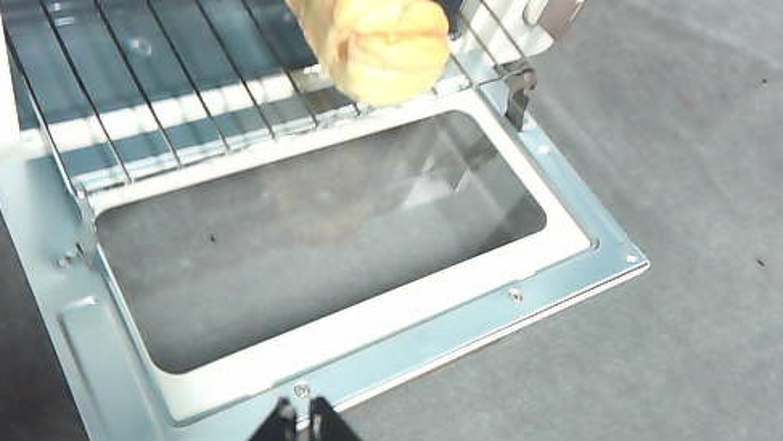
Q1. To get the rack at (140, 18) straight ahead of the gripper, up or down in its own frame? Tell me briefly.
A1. Move the gripper up.

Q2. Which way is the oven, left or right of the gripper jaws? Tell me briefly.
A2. Pretty sure it's left.

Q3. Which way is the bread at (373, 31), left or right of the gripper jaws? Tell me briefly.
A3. Pretty sure it's right.

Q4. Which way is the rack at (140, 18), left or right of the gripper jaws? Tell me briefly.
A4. Pretty sure it's left.

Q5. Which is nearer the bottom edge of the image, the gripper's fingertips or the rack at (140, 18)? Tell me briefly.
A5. The gripper's fingertips are closer to the bottom edge than the rack at (140, 18).

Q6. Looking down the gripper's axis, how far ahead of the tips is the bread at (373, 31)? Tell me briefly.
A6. 23.4 cm in the pointing direction.

